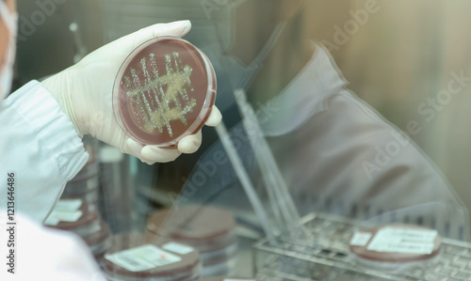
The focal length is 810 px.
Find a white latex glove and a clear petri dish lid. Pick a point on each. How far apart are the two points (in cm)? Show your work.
White latex glove: at (97, 96), depth ≈ 67.6 cm
Clear petri dish lid: at (164, 91), depth ≈ 64.1 cm
Gap in the image plane ≈ 5.9 cm
Depth gap = 67.6 - 64.1 = 3.5 cm
Total distance = √(gap in the image plane² + depth gap²) = √(5.9² + 3.5²) = 6.9 cm
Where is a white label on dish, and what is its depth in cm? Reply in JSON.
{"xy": [142, 258], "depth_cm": 82.2}
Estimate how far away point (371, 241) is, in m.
0.853
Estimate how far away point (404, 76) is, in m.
0.775
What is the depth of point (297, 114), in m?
0.834
